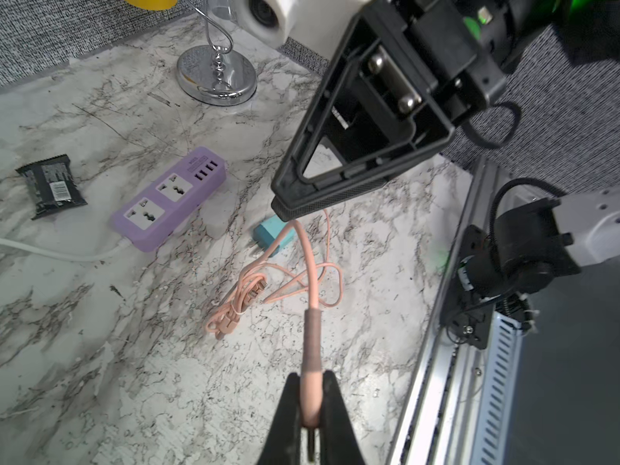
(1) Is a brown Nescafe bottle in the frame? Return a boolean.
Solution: False
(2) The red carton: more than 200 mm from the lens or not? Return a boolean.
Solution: I can't find the red carton in this picture.
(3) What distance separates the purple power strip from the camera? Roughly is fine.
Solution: About 330 mm from the camera.
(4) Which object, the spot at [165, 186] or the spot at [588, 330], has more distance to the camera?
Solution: The spot at [588, 330] is deeper.
